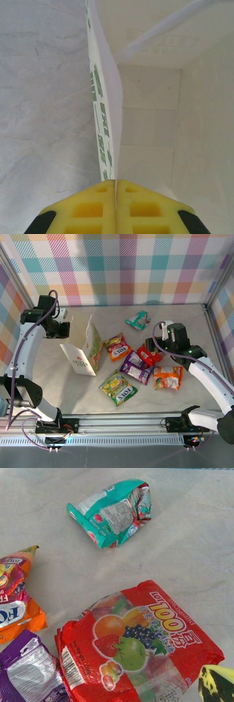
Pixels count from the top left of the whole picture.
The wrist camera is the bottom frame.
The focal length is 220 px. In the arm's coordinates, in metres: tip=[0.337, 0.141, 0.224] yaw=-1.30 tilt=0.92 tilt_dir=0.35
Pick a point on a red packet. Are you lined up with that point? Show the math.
Red packet: at (139, 650)
Spot straight below the gripper: (105, 691)
Error right in the picture ~ 0.039 m
Error up in the picture ~ 0.040 m
Picture right, in the arm's axes = (cos(yaw), sin(yaw)) = (cos(-1.30), sin(-1.30)) = (0.267, -0.964)
Picture up, in the arm's axes = (-sin(yaw), cos(yaw)) = (0.964, 0.267)
Move = error right * picture right + error up * picture up = 0.039 * (0.267, -0.964) + 0.040 * (0.964, 0.267) = (0.049, -0.027) m
Goal = tip + move = (0.337, 0.141) + (0.049, -0.027) = (0.386, 0.114) m
Distance to move = sqrt(0.049**2 + (-0.027)**2) = 0.056 m
Lined up (within 0.02 m)? 0.056 >= 0.02, so no
